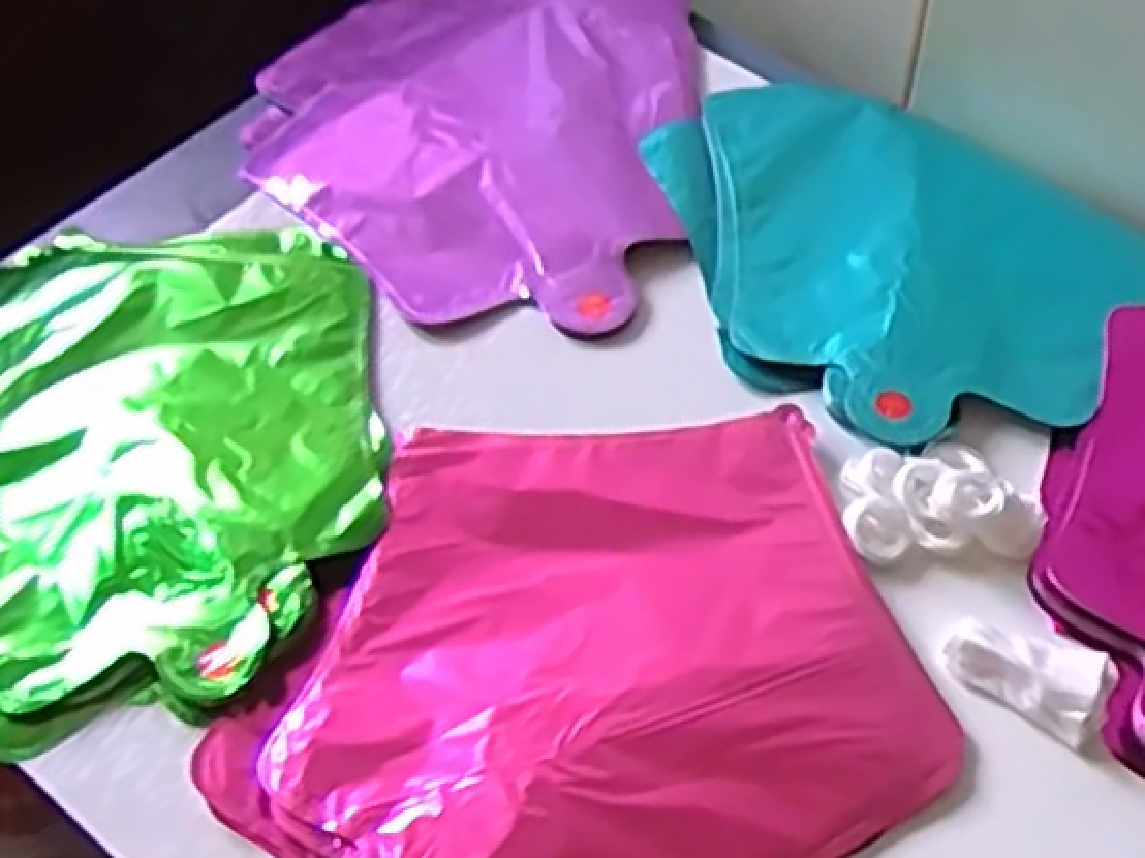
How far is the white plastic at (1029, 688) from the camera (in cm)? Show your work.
Edge pixels: (952, 626), (1102, 716)
True size ≈ 6.5 cm
Apparent size = √((1102 − 952)² + (716 − 626)²) = 175 px
Focal length ≈ 1220 px
Depth = focal length × true size / apparent size = 1220 × 6.5 / 175 = 45.3 cm
